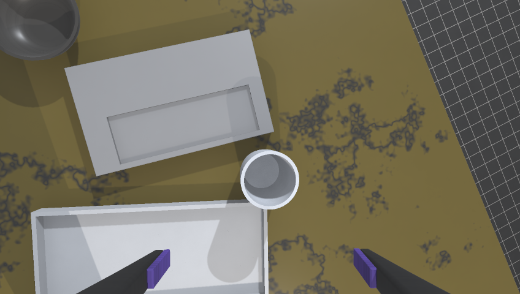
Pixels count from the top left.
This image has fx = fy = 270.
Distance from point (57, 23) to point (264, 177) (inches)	10.6
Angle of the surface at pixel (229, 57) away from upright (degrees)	90
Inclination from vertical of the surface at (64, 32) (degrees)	90
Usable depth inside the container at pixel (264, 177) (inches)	2.6
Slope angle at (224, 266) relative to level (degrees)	0
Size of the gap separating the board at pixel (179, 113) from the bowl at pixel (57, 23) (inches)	0.5
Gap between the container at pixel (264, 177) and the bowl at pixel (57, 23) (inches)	7.9
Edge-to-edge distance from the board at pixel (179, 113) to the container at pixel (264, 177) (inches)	0.6
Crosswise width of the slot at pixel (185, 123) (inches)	2.0
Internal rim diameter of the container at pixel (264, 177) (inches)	1.9
